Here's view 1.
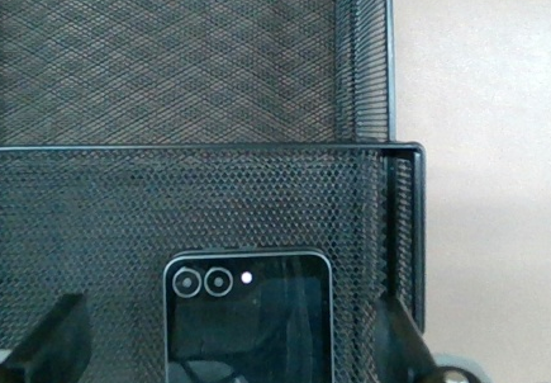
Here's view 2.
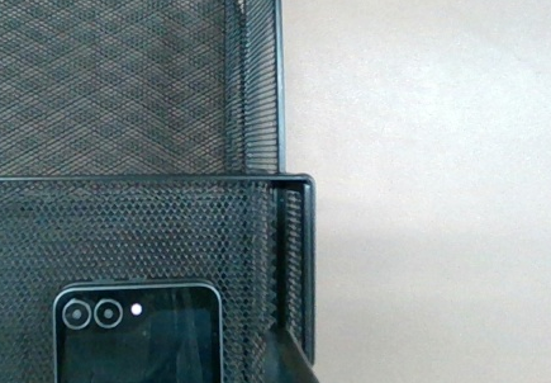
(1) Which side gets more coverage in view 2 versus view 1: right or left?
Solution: right
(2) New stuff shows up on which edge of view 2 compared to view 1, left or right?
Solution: right
